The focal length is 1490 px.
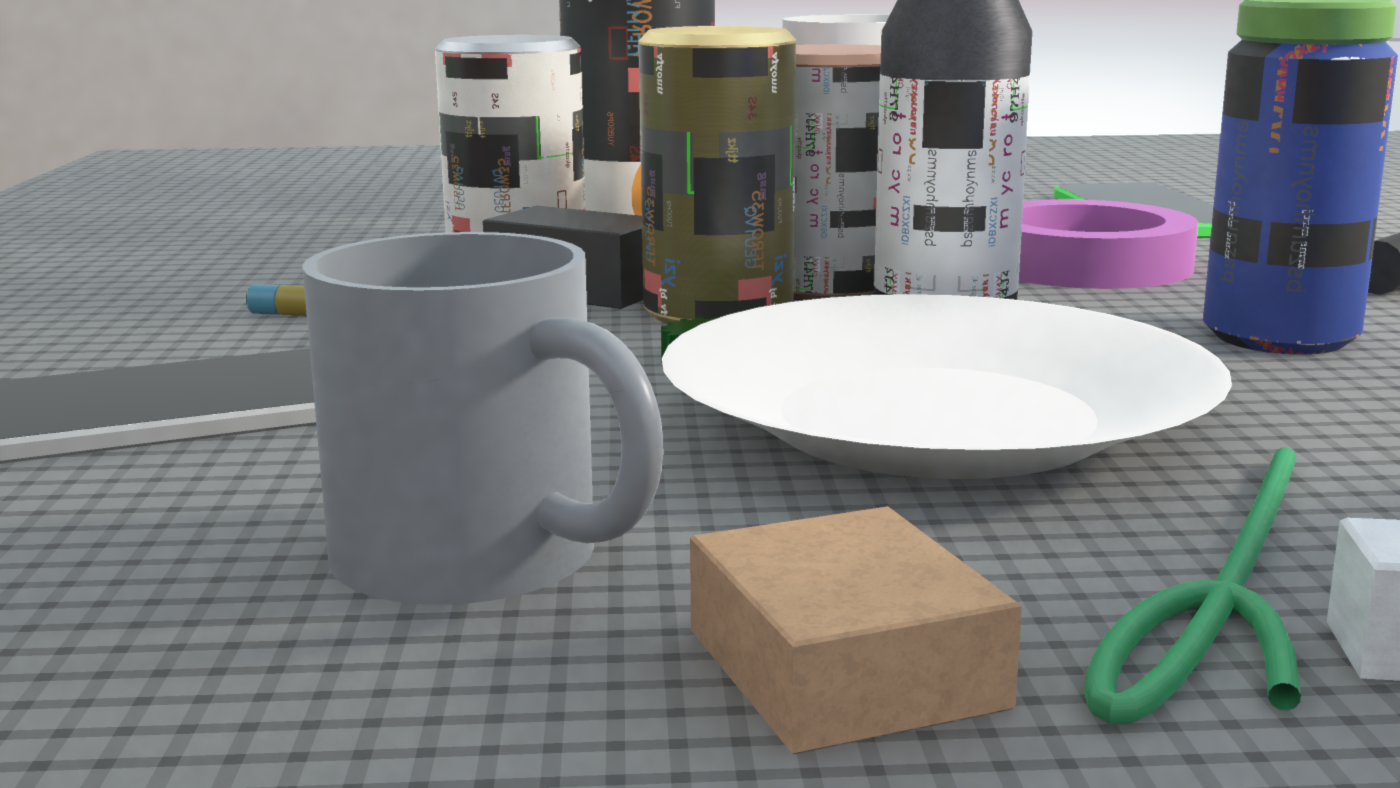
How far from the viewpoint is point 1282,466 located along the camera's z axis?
1.465ft

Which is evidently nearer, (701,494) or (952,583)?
(952,583)

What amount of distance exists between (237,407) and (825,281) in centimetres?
27.6

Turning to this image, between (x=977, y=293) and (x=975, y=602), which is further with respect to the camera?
(x=977, y=293)

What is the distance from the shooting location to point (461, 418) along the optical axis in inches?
14.18

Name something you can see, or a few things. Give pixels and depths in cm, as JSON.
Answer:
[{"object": "can", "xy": [717, 169], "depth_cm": 60.8}, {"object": "box", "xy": [852, 627], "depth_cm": 30.2}]

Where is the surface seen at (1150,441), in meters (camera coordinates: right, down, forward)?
(0.148, 0.016, 0.489)

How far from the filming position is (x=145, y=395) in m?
0.519

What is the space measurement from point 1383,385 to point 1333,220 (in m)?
0.066

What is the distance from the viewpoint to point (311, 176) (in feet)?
3.438

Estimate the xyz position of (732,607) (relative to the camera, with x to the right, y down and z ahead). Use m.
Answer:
(0.007, 0.047, 0.327)

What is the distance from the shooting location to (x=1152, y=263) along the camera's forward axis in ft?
2.294

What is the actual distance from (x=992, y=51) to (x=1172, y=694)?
12.95 inches

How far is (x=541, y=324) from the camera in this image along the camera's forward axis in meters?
0.362

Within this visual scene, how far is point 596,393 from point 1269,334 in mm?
265

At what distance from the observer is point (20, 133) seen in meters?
3.322

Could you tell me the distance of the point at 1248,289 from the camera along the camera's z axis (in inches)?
23.00

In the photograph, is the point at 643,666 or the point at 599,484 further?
the point at 599,484
